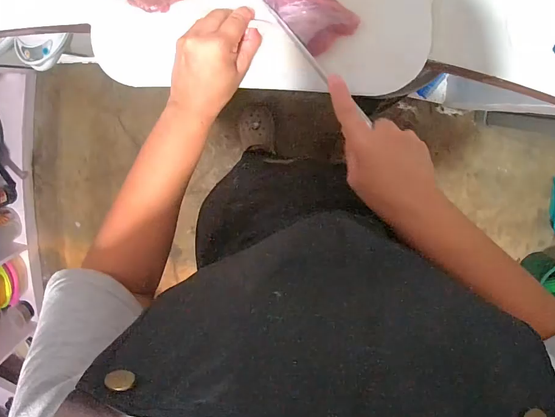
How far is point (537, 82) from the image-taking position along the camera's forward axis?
34.6 cm

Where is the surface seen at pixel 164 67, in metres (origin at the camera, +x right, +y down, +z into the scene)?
(-0.120, -0.146, 0.358)

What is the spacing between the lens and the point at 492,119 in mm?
1169

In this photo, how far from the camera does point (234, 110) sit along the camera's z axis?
1157mm

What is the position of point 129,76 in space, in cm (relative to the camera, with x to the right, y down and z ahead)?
(-16.2, -13.9, 36.1)

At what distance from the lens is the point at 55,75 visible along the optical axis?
117.2 cm

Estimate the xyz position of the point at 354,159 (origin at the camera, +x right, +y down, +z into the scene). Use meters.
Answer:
(0.068, -0.043, 0.321)

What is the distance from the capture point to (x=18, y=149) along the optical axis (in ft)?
3.880

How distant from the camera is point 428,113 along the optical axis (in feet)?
3.971

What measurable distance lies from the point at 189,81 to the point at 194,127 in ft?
0.141

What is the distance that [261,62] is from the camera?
357mm

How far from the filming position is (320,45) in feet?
1.104

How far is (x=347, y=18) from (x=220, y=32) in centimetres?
12.2

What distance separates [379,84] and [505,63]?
16.0cm

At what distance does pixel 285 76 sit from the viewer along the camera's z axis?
1.188 ft

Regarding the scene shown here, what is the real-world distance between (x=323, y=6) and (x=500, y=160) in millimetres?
1255
